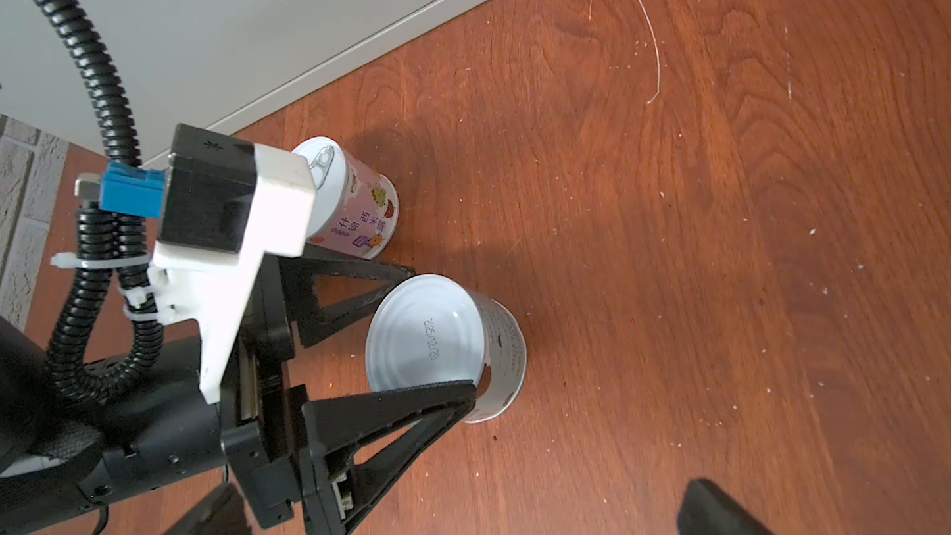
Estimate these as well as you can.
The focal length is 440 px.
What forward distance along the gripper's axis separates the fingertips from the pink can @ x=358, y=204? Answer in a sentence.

Along the gripper's pointing direction, the pink can @ x=358, y=204 lies ahead of the fingertips by 23.5cm.

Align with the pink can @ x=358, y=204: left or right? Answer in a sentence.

The side of the gripper that the pink can @ x=358, y=204 is on is the left.

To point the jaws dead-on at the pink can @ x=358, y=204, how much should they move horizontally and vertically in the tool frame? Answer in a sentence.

To line the gripper up with the pink can @ x=358, y=204 in its own frame, it should move 6.9cm left and 2.5cm down.

